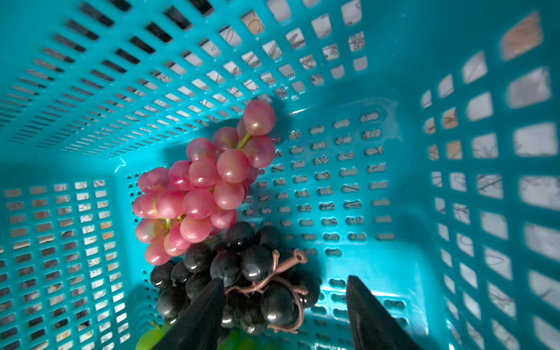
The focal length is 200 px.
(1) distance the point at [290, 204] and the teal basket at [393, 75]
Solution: 9.3 centimetres
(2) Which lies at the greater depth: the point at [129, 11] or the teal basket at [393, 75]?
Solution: The teal basket at [393, 75]
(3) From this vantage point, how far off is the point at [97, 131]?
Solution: 15.5 centimetres
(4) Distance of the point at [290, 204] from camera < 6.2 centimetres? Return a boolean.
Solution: False
